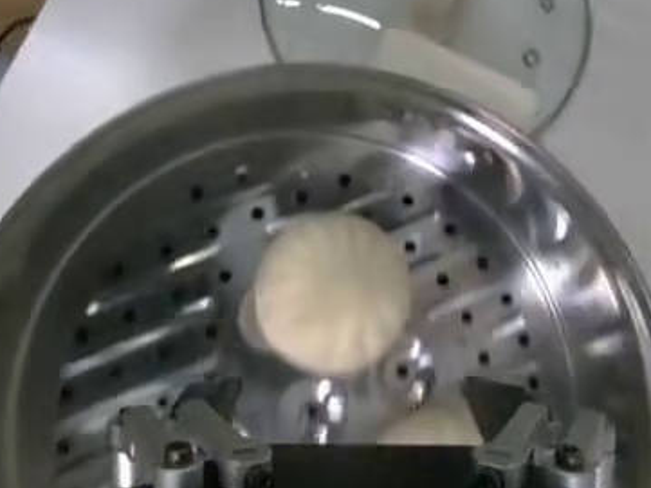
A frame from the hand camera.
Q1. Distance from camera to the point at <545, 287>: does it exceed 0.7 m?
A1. no

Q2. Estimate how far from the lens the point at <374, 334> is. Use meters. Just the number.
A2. 0.264

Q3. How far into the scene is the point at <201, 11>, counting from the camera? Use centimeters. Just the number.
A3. 47.2

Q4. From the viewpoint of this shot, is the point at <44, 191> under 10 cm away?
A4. no

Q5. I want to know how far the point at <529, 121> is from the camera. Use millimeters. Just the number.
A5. 279

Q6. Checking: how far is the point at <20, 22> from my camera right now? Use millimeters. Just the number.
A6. 1214

